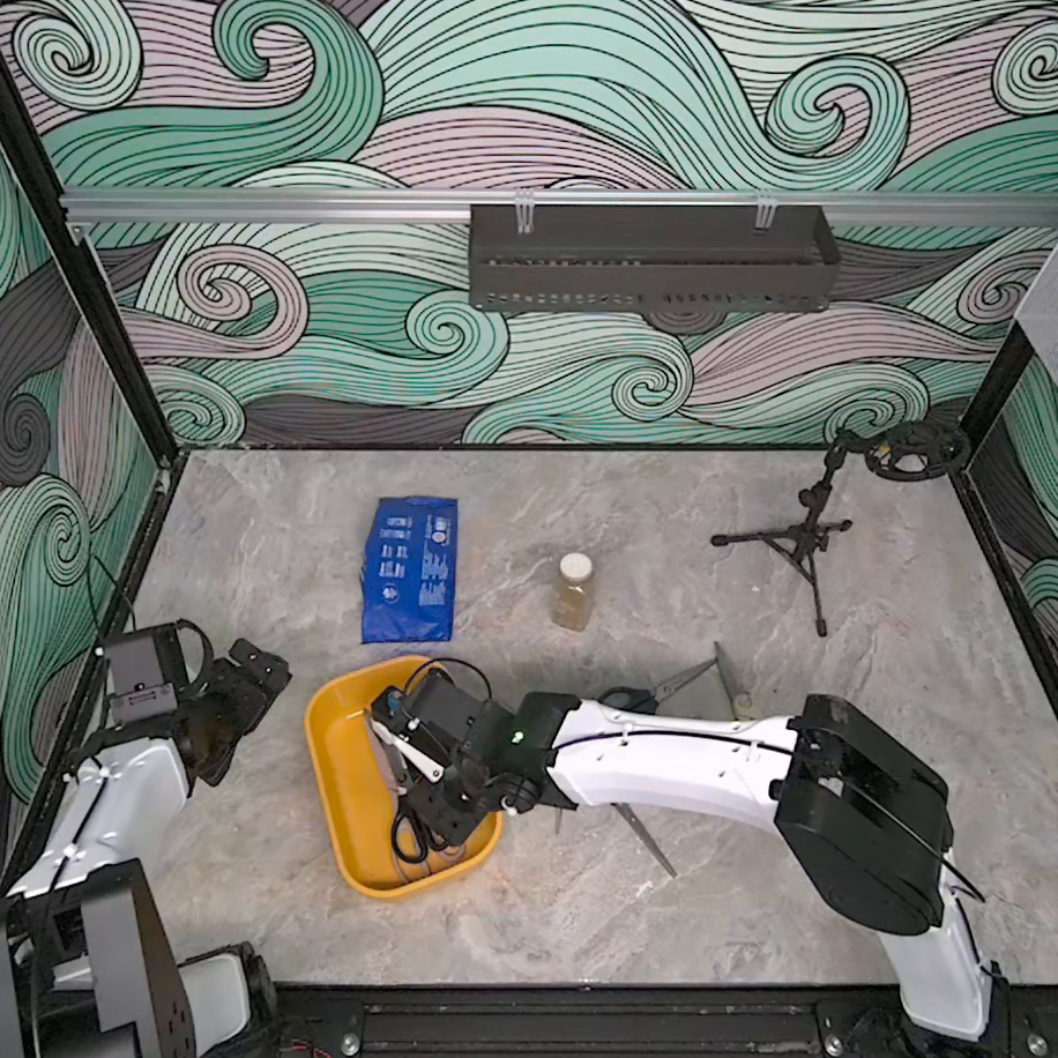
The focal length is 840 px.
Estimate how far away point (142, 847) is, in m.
0.522
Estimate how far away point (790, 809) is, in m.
0.482
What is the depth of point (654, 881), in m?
0.847
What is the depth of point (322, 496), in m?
1.183
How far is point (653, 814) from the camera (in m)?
0.889
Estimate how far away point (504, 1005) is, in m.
0.775
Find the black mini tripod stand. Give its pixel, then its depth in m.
(900, 451), 0.882 m
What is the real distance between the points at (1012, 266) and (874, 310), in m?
0.165
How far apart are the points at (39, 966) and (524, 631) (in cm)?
65.2
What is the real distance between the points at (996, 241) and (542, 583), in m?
0.700
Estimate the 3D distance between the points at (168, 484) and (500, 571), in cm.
52.5
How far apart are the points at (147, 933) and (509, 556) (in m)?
0.723
